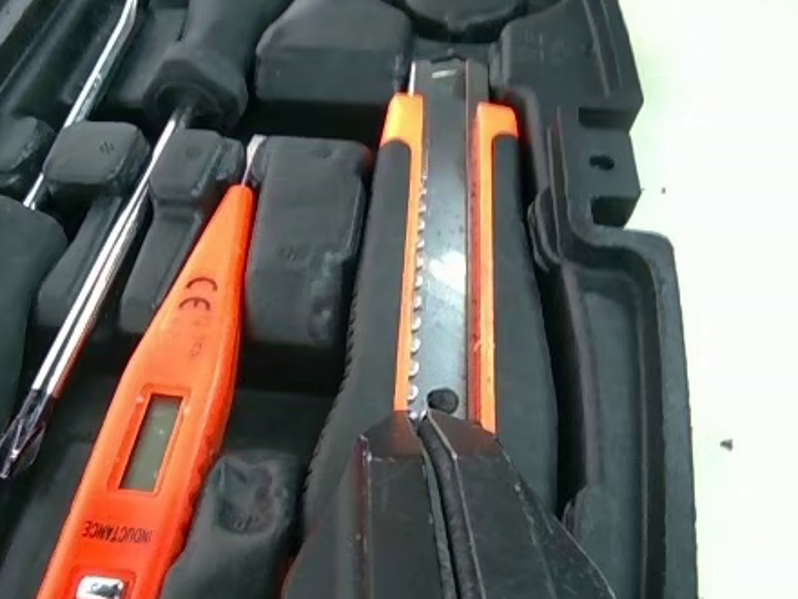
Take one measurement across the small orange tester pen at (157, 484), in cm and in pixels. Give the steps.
True span: about 1.7 cm
Edges: (89, 461), (196, 497)
Span in pixels = sqrt((196 - 89)^2 + (497 - 461)^2) = 113 px
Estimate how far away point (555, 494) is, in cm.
10.6
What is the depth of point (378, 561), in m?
0.065
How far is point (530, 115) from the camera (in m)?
0.151
